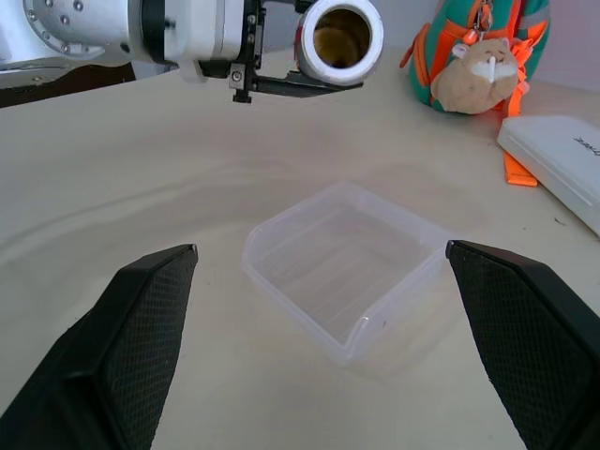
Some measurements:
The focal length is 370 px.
> Depth estimate for the spot at pixel [503, 72], please. Roughly is fine.
roughly 40 cm
> What distance separates the spot at pixel [120, 284] from the camera? Roughly is fine.
roughly 7 cm
> closer one? the spot at pixel [90, 244] / the spot at pixel [454, 57]
the spot at pixel [90, 244]
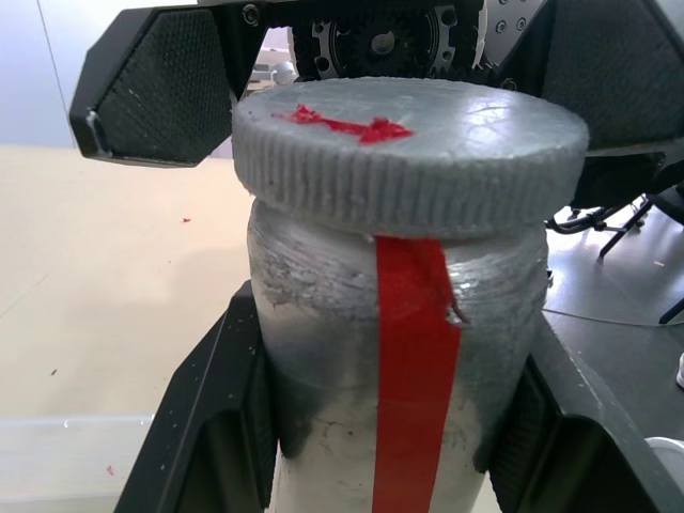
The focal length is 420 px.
> Depth estimate for the spot at pixel [515, 46], please. Roughly is fine.
roughly 10 cm
> What distance separates the spot at pixel [323, 479] from the camera? Roughly is fine.
roughly 7 cm
> closer one? the spot at pixel [345, 57] / the spot at pixel [600, 76]
the spot at pixel [600, 76]
